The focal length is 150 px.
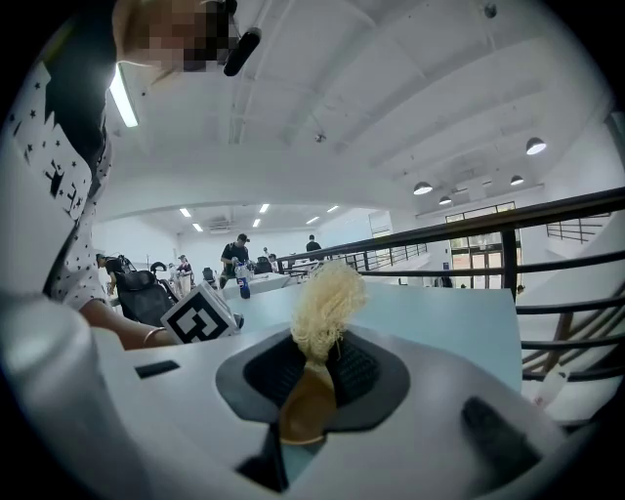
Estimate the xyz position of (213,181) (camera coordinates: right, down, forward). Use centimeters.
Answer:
(-197.1, -126.8, 229.6)

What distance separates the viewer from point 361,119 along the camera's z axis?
2631mm

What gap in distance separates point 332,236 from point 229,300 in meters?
5.454

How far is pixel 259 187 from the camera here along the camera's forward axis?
2788 millimetres

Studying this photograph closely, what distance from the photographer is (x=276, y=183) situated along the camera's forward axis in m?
2.985

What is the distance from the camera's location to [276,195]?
3005mm

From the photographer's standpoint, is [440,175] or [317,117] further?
[440,175]

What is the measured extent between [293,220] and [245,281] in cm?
546.3

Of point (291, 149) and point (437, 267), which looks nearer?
point (291, 149)

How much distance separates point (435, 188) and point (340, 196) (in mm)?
4942

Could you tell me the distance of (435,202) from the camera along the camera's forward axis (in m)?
5.468

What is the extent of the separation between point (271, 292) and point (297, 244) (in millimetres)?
5452

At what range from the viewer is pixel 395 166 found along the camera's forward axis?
14.186ft

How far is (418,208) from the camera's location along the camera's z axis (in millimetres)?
6626

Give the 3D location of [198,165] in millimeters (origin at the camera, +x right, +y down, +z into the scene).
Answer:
(-2247, -1563, 2109)

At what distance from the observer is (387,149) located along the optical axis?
12.068 feet

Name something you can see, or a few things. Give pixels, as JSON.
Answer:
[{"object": "brush", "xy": [324, 306]}]

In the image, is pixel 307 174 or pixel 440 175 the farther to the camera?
pixel 440 175
